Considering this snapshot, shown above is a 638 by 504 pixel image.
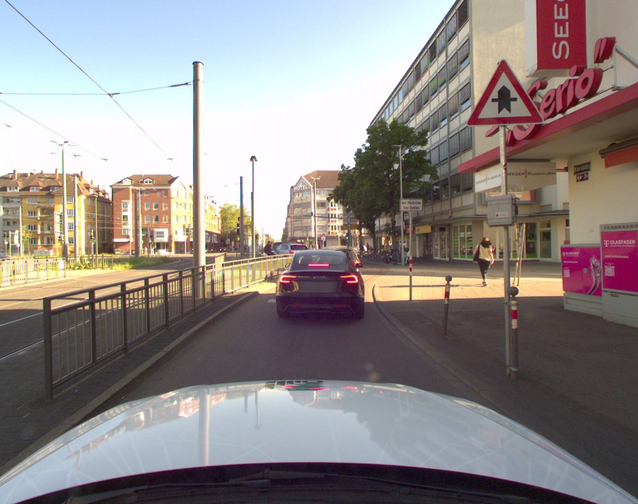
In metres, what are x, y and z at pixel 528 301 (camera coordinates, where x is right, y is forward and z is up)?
(5.06, 9.33, -1.19)

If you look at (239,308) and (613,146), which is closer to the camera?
(613,146)

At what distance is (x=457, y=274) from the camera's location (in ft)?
59.1

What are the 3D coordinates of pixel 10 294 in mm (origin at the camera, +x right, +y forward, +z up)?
(-9950, 10756, -1360)

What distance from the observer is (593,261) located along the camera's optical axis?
292 inches

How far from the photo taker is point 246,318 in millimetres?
7457

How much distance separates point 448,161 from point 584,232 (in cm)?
2403

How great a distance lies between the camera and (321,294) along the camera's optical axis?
6971mm

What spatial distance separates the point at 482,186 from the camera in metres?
9.31

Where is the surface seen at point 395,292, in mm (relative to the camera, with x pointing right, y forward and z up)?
(2278, 11339, -1224)

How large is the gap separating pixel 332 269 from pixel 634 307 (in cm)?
506

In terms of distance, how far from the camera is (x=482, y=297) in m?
10.2

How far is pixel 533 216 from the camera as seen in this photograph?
25571 mm

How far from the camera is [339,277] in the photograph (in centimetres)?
705

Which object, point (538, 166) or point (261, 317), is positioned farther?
point (538, 166)

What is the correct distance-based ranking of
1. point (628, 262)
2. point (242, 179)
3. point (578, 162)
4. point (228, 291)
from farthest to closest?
point (242, 179) → point (228, 291) → point (578, 162) → point (628, 262)

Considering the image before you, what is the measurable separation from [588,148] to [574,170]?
0.58 meters

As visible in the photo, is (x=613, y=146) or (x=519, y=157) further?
(x=519, y=157)

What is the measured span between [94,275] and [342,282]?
636 inches

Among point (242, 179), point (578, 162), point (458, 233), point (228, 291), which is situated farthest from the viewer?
point (458, 233)

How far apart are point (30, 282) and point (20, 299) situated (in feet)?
17.7

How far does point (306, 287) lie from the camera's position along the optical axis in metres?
6.99

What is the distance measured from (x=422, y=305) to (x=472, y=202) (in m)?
20.4
